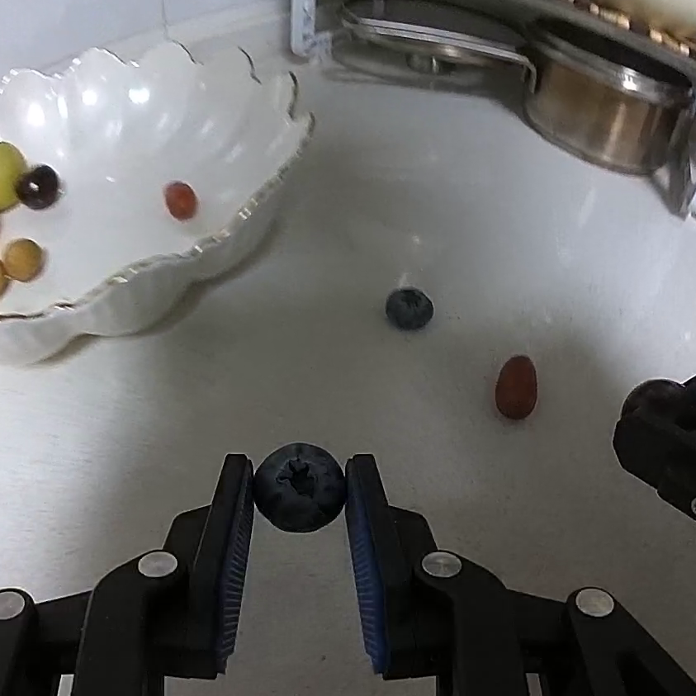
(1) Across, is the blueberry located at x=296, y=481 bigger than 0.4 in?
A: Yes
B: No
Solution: A
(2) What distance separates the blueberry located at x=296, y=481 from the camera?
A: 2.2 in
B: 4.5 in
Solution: B
